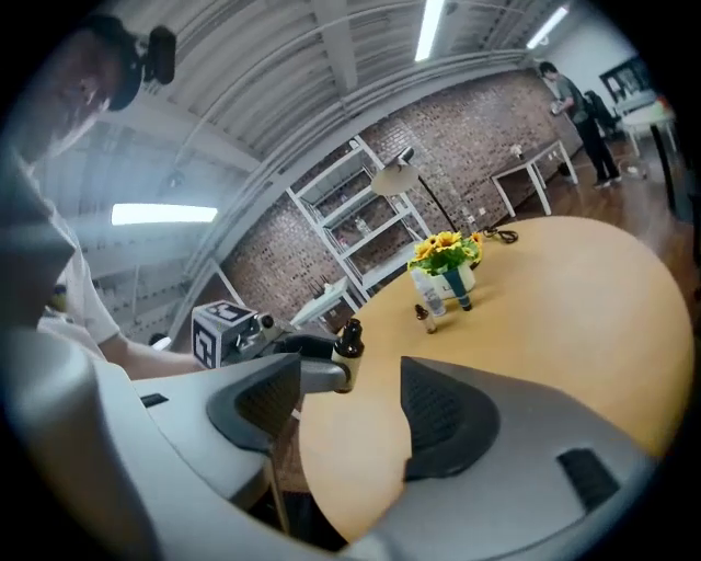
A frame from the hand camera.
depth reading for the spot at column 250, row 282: 2.9 m
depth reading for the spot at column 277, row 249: 2.6 m
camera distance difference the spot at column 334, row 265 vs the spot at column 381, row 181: 2.0 m
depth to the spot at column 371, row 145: 2.0 m
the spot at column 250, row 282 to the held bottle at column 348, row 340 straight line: 3.3 m
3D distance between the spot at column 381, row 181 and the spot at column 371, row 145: 2.2 m
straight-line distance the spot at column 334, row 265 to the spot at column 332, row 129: 2.1 m
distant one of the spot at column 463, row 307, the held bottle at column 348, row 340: the spot at column 463, row 307
